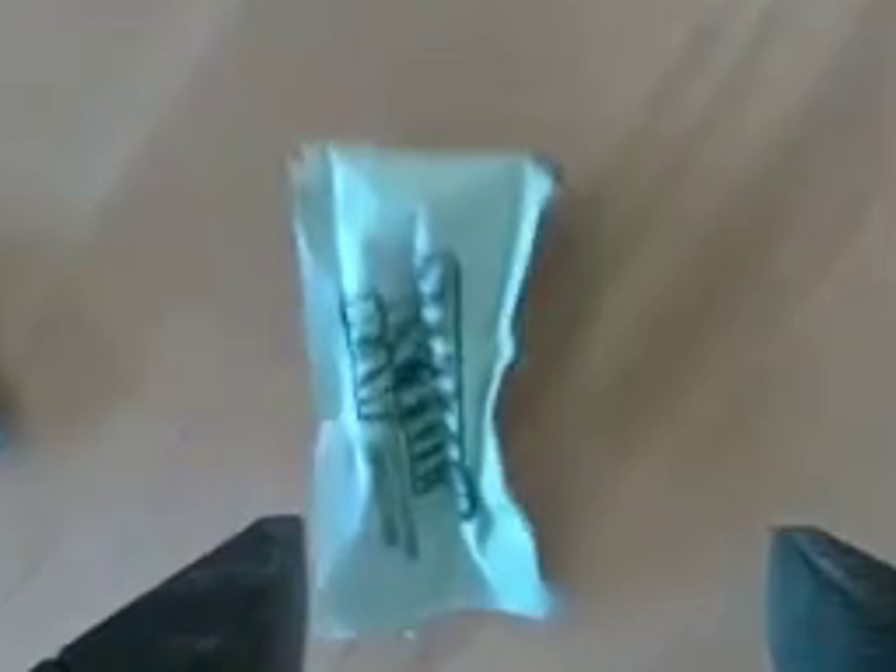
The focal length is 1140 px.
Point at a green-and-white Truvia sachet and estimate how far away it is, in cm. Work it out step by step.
Position in the image: (418, 218)
Opposite edges: (425, 152), (425, 617)
Apparent span = 617 - 152 = 465 px
Actual span: about 6.0 cm
Depth = focal length * actual span / apparent span = 1140 * 6.0 / 465 = 14.7 cm
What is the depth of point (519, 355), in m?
0.143
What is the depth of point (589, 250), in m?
0.140
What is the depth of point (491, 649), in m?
0.153
